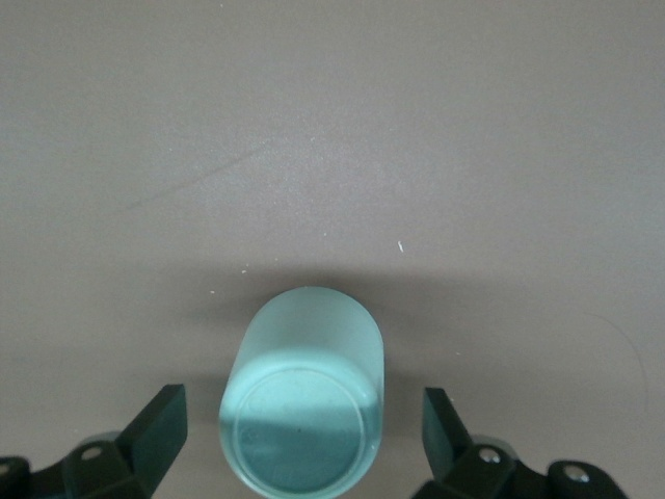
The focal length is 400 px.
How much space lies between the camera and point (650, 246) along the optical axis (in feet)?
0.702

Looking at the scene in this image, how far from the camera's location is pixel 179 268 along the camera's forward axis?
0.698 feet

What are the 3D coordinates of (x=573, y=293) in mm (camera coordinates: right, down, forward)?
(128, 23, 215)

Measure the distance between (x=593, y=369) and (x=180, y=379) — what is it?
0.737 feet

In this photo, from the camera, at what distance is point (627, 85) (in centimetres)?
21.0

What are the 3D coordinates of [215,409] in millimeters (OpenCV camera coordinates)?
(-65, 86, 217)

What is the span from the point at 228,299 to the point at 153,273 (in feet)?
0.138

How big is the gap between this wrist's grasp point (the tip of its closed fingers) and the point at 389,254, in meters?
0.086

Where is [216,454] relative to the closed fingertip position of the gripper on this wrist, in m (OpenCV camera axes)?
(-0.054, 0.052, 0.054)

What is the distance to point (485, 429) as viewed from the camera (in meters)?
0.219

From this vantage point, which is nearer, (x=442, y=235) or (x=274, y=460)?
(x=274, y=460)

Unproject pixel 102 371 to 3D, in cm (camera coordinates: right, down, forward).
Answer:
(-12.6, 6.5, 21.5)

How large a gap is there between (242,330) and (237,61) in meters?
0.141

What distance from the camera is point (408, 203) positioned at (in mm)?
212

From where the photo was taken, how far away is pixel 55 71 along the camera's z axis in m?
0.207

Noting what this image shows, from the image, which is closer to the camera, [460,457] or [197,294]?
[460,457]

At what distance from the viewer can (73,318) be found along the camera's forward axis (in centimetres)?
21.4

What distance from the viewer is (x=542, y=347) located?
0.216 m

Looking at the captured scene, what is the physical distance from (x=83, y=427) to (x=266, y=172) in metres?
0.171

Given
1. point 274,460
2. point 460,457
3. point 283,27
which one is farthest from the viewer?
point 283,27

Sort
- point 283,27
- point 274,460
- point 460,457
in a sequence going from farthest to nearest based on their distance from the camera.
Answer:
point 283,27, point 274,460, point 460,457

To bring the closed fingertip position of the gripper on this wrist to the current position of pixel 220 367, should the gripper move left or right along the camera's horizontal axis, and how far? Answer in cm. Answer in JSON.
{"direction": "left", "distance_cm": 5.1}

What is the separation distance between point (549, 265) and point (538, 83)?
96mm

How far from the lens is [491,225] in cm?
21.3

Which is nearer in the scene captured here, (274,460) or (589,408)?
(274,460)

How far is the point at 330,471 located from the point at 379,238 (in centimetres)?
11.6

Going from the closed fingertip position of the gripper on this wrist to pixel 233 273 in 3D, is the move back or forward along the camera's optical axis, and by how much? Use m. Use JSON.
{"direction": "forward", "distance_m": 0.049}
